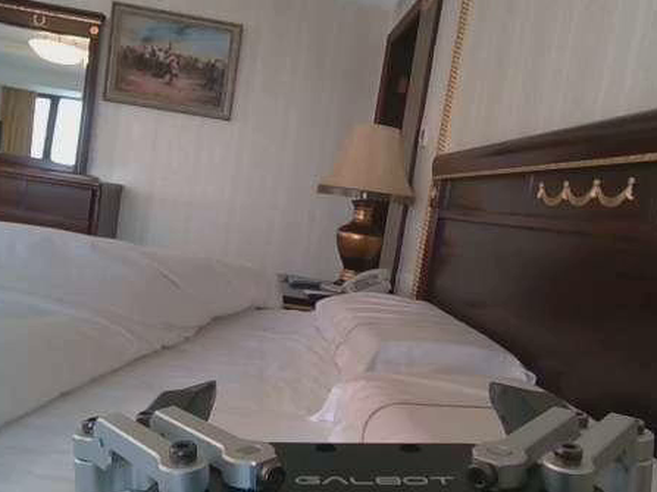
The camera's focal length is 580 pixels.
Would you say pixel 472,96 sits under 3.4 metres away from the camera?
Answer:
Yes.
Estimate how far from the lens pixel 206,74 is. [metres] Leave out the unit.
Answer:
3.68
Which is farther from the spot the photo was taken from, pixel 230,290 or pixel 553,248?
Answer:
pixel 230,290
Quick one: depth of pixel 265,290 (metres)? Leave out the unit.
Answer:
1.80
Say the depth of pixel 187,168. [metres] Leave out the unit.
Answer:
3.73
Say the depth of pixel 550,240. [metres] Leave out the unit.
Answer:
1.28
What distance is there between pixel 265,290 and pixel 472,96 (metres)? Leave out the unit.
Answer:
1.01
